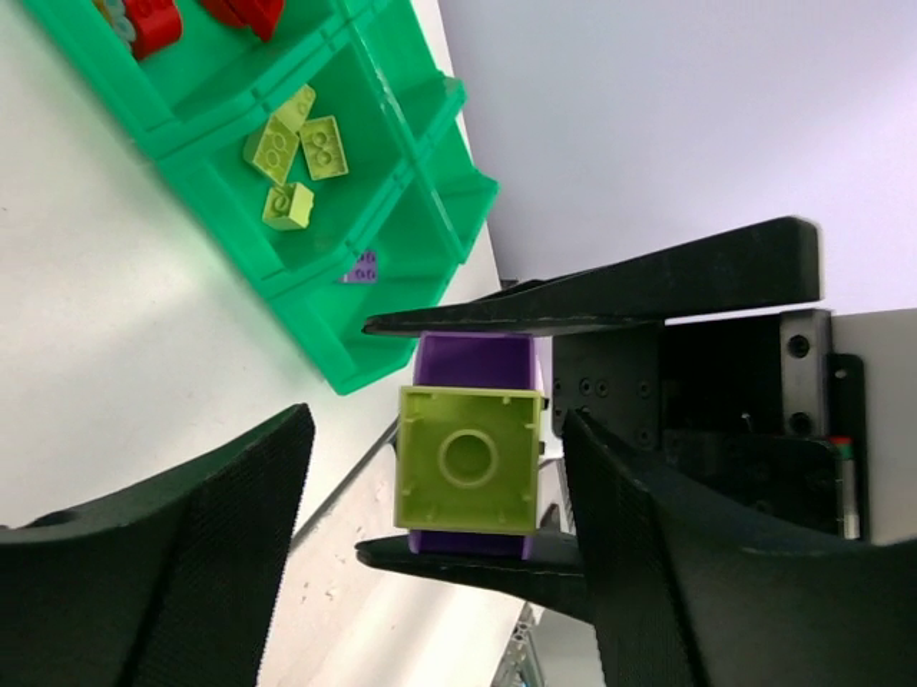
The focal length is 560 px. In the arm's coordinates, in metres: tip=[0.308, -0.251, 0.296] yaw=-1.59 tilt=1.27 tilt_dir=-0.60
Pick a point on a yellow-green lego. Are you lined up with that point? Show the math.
Yellow-green lego: pixel (466, 473)
Spot straight below the gripper: (434, 413)
Error right in the picture ≈ 0.001 m
Error up in the picture ≈ -0.015 m
Picture right, in the arm's axes = (cos(yaw), sin(yaw)) = (cos(-1.59), sin(-1.59)) = (-0.019, -1.000)
Picture up, in the arm's axes = (-sin(yaw), cos(yaw)) = (1.000, -0.019)
Move = error right * picture right + error up * picture up = 0.001 * (-0.019, -1.000) + (-0.015) * (1.000, -0.019) = (-0.015, -0.001) m
Target = tip + move = (0.308, -0.251) + (-0.015, -0.001) = (0.293, -0.252) m
Distance to move = sqrt((-0.015)^2 + (-0.001)^2) = 0.015 m
Lined up (within 0.02 m)? 0.015 < 0.02, so yes
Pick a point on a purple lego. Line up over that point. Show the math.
Purple lego: pixel (473, 361)
Spot straight below the gripper: (434, 413)
Error right in the picture ≈ 0.008 m
Error up in the picture ≈ 0.014 m
Picture right, in the arm's axes = (cos(yaw), sin(yaw)) = (cos(-1.59), sin(-1.59)) = (-0.019, -1.000)
Picture up, in the arm's axes = (-sin(yaw), cos(yaw)) = (1.000, -0.019)
Move = error right * picture right + error up * picture up = 0.008 * (-0.019, -1.000) + 0.014 * (1.000, -0.019) = (0.014, -0.008) m
Target = tip + move = (0.308, -0.251) + (0.014, -0.008) = (0.322, -0.259) m
Distance to move = sqrt(0.014^2 + (-0.008)^2) = 0.016 m
Lined up already (within 0.02 m)? 0.016 < 0.02, so yes
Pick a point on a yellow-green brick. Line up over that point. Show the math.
Yellow-green brick: pixel (288, 208)
Spot straight below the gripper: (434, 413)
Error right in the picture ≈ 0.186 m, ignoring height (the point only appears left of the landing spot because of the viewpoint)
Error up in the picture ≈ 0.139 m
Picture right, in the arm's axes = (cos(yaw), sin(yaw)) = (cos(-1.59), sin(-1.59)) = (-0.019, -1.000)
Picture up, in the arm's axes = (-sin(yaw), cos(yaw)) = (1.000, -0.019)
Move = error right * picture right + error up * picture up = 0.186 * (-0.019, -1.000) + 0.139 * (1.000, -0.019) = (0.135, -0.189) m
Target = tip + move = (0.308, -0.251) + (0.135, -0.189) = (0.443, -0.440) m
Distance to move = sqrt(0.135^2 + (-0.189)^2) = 0.232 m
Lined up already (within 0.02 m)? 0.232 >= 0.02, so no
